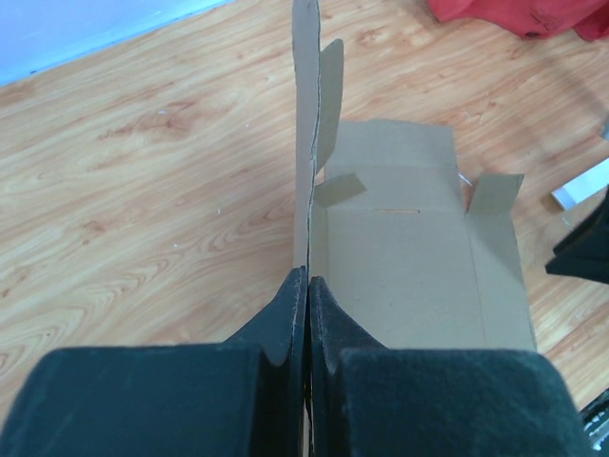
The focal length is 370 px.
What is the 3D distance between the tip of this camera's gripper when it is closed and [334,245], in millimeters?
303

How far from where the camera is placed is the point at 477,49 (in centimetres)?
56.5

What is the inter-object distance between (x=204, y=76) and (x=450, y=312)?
44.5cm

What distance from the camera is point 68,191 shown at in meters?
0.445

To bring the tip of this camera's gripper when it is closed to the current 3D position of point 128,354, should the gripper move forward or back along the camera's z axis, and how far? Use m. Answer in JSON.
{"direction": "back", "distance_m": 0.116}

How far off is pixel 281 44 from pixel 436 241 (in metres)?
0.356

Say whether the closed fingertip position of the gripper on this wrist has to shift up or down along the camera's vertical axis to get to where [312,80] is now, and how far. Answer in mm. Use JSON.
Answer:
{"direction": "up", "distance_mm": 88}

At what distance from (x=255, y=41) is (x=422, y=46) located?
25.0cm

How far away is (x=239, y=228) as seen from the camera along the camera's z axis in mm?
449

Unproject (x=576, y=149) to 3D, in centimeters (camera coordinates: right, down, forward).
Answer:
(37.9, -11.8, 52.3)

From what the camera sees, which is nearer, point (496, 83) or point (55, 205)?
point (55, 205)

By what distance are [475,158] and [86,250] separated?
0.505m

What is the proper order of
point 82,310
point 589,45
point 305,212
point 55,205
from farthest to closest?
1. point 589,45
2. point 55,205
3. point 82,310
4. point 305,212

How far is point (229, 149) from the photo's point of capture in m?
0.480

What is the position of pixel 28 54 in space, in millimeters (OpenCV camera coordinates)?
(-372, -234, 484)

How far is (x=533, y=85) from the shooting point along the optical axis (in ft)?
1.813

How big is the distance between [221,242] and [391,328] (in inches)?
8.75

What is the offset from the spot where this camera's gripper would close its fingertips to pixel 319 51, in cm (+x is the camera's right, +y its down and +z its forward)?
(0.5, -10.1, 2.0)

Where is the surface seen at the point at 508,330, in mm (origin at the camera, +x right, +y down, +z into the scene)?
(234, 117, 434)

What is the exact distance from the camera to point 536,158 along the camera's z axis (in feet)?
1.682

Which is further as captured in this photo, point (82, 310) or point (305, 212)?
point (82, 310)

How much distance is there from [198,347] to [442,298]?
44.3cm

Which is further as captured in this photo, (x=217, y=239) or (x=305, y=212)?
(x=217, y=239)

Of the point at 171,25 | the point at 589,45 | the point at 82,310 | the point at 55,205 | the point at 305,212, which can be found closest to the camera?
the point at 305,212

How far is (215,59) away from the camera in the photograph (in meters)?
0.521

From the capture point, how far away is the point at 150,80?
19.76 inches

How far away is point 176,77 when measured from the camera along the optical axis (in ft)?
1.661
